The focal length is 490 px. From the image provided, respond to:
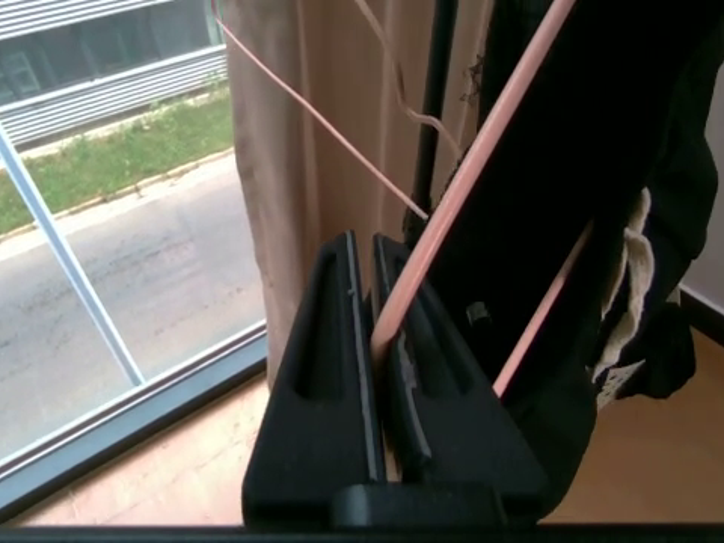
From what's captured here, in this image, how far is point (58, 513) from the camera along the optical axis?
1163mm

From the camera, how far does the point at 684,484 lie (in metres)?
1.267

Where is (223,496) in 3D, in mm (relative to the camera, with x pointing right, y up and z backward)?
(-348, -564, -1199)

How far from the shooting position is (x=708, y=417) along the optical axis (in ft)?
4.606

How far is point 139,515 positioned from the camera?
3.803 feet

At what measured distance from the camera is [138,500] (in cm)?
118.9

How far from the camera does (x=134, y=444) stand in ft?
4.286

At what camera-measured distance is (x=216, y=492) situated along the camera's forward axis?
1208 mm

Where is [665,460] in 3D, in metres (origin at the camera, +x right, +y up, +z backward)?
(0.773, -0.485, -1.308)

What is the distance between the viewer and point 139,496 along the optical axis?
119.2cm

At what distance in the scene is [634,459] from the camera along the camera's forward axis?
1.307 m

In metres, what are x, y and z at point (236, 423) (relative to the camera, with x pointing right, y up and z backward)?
(-0.358, -0.425, -1.353)
